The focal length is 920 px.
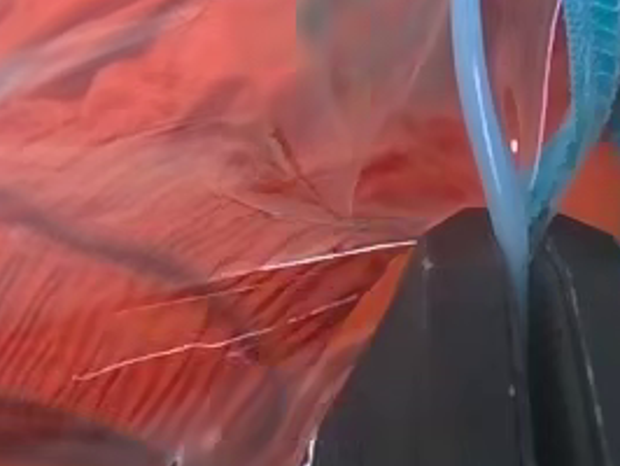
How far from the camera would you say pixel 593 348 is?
0.220 feet

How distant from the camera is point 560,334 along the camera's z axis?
70mm

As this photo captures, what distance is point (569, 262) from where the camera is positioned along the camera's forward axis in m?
0.076

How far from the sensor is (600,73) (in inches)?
3.65

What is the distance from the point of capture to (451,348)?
0.222ft

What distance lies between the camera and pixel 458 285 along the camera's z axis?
0.073 metres

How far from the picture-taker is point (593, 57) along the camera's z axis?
0.093 m
